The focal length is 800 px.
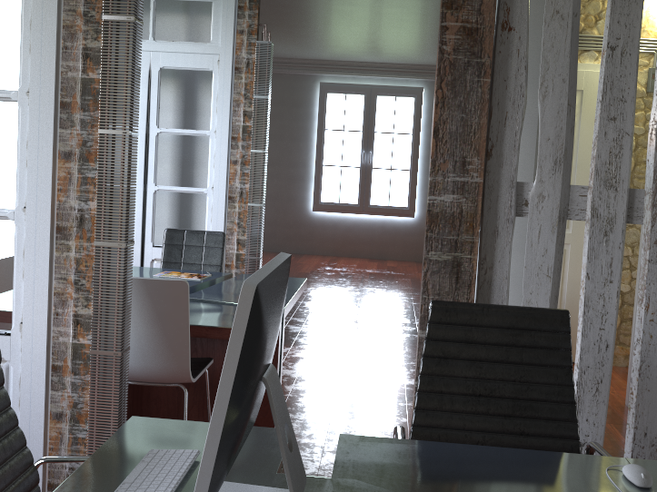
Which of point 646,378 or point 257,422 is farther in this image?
point 257,422

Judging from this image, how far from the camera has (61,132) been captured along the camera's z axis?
2859mm

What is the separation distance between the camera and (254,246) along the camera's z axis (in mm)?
6010

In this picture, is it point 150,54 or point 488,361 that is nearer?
point 488,361

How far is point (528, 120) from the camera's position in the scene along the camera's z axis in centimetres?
294

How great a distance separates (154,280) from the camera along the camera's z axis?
3.24 meters

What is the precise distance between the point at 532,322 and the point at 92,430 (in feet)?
5.30

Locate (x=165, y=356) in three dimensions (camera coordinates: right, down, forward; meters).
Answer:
(-0.68, 0.46, 3.35)

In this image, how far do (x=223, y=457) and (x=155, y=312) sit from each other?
1984 millimetres

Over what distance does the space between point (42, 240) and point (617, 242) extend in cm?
202

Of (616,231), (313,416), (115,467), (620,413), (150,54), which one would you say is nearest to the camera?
(115,467)

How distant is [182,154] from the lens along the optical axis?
20.9 feet

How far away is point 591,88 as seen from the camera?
602 centimetres

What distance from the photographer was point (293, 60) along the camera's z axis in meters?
12.2

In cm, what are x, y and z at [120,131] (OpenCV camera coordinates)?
(-73, -40, 282)

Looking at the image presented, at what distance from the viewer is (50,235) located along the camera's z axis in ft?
9.55

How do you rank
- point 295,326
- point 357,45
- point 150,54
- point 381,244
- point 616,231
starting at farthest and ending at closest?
point 381,244
point 357,45
point 295,326
point 150,54
point 616,231

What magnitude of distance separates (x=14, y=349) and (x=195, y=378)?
809 millimetres

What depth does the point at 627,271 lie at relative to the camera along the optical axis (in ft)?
20.2

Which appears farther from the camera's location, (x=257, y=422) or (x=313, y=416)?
(x=313, y=416)

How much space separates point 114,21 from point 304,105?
9733 mm

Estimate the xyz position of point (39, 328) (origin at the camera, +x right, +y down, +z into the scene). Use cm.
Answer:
(-106, 30, 295)

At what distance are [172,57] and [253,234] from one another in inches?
56.9
